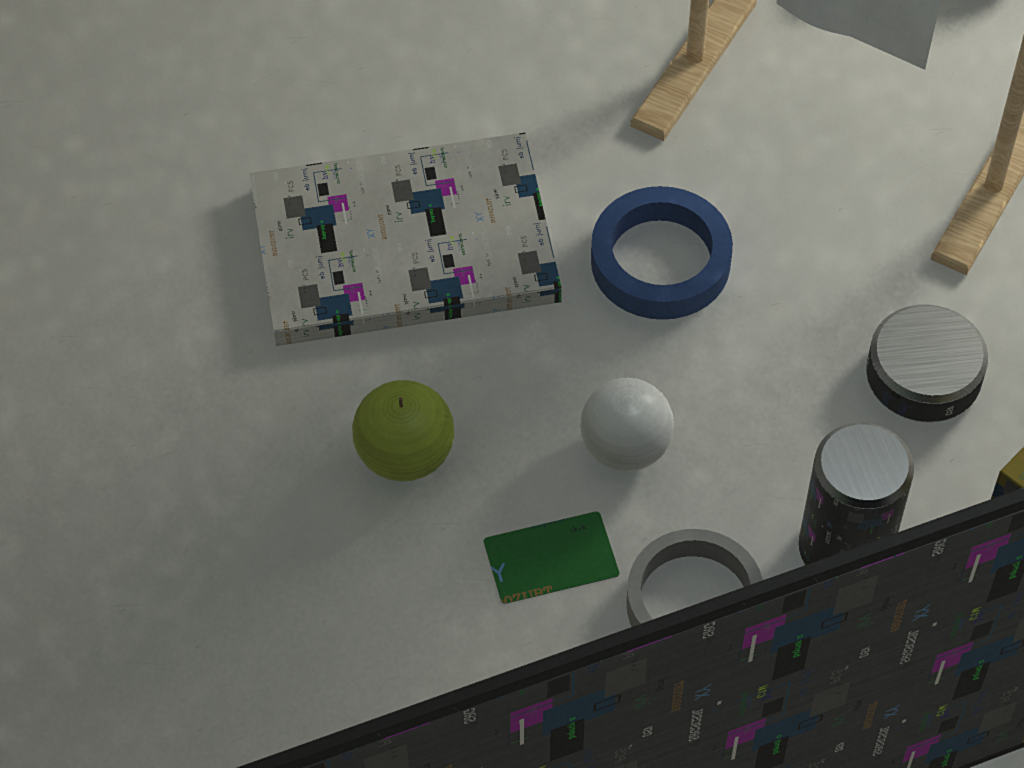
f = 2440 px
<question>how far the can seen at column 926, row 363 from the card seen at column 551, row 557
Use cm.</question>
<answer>31</answer>
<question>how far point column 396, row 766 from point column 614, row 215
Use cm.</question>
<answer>72</answer>
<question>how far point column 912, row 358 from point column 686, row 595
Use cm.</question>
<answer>24</answer>
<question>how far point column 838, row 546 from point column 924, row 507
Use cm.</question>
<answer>11</answer>
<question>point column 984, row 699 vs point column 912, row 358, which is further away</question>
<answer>point column 912, row 358</answer>
